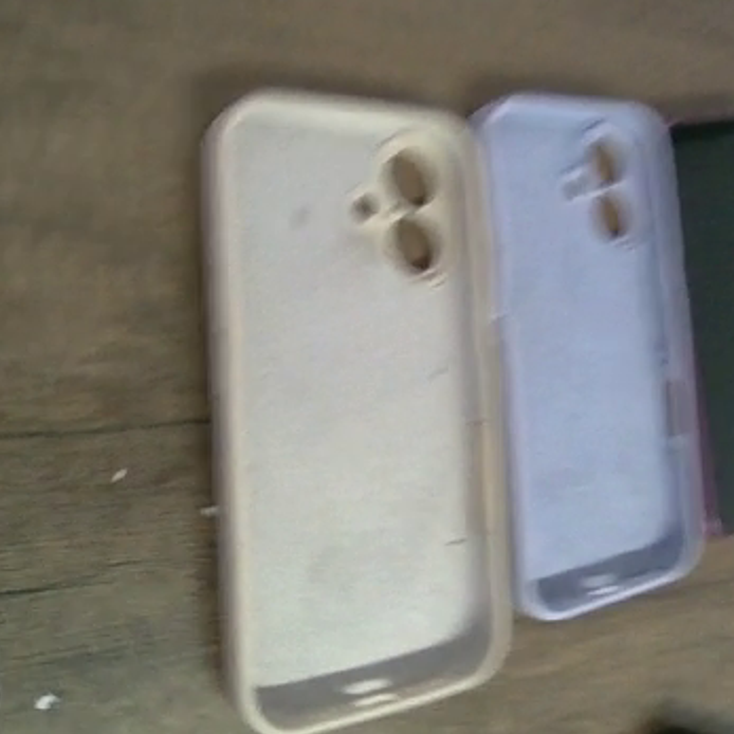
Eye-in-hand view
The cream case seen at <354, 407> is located 11.8 cm from the end effector's fingertips.
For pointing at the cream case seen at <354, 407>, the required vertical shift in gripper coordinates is down.
